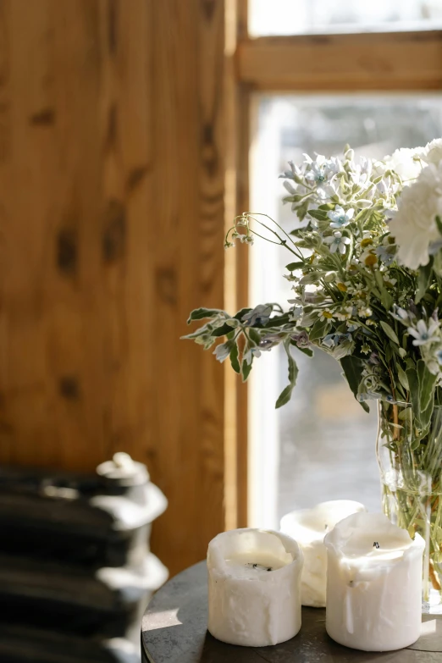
### Where along the depth axis is the white pillar candle at (372,584), counting from the camera? (in centimeters) Digits only.
88.8

### Find the distance between the white flower at (406,162) and the camera. (in centimeters) Digits only.
90.5

### Estimate the distance from the camera to the green leaf at (291,377). (in centimeters) Digits only.
95.3

### the depth at point (279,330)? (in centimeters) Digits only.
94.0

### What is the Euclidean distance between the green leaf at (291,377) and the white flower at (406,162)? (in centimeters) Digits only.
18.9

### How far from the camera would you say point (432,422) is? (in centimeters) Digits only.
91.3

### Looking at this photo, what's the depth of point (308,190)? (in centimeters) Digits only.
91.6

### What's the camera's distance to point (409,352)? (in centimeters) Digits only.
90.3

